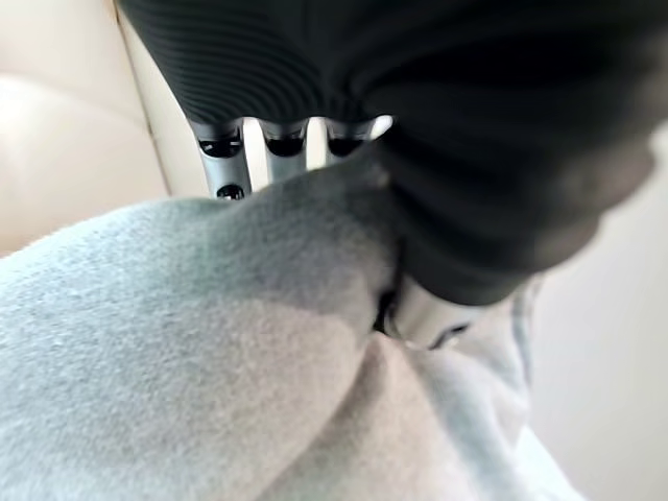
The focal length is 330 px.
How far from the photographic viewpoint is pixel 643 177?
0.177ft

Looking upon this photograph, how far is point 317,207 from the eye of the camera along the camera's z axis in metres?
0.085

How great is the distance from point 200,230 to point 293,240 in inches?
0.95

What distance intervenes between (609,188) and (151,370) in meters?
0.097

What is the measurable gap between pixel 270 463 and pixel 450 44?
0.093 meters

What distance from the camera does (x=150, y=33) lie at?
0.205ft

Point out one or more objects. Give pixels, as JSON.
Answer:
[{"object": "grey cloth", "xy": [188, 344]}]

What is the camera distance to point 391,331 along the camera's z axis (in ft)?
0.326

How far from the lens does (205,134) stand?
0.103 m

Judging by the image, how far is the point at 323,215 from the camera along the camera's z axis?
0.085m

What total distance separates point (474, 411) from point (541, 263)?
6.9cm

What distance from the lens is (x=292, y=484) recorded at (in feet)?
0.286

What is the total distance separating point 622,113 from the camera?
0.042m

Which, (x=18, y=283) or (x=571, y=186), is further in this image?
(x=18, y=283)

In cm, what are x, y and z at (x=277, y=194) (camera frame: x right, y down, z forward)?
(-1.7, -2.0, 8.7)

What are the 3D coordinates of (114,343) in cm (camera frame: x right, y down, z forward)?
(-5.3, 1.8, 7.7)

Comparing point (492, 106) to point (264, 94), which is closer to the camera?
point (492, 106)
